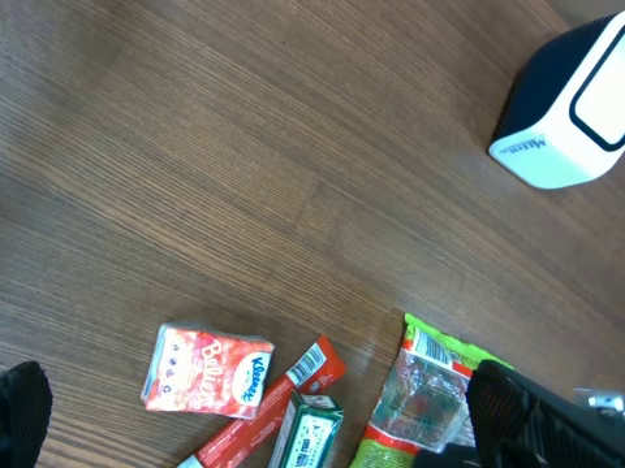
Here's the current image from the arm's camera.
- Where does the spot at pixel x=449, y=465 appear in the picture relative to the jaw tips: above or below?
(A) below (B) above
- A
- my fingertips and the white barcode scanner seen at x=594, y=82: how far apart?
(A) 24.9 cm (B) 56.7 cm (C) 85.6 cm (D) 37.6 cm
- D
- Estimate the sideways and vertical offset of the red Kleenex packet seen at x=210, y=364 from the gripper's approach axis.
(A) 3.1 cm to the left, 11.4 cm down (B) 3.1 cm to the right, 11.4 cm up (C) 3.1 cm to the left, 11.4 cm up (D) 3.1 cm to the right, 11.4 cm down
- A
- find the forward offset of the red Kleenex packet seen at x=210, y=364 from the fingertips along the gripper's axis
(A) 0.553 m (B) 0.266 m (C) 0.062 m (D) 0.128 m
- D
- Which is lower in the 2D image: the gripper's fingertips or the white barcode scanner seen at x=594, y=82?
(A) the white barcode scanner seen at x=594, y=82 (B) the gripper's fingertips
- B
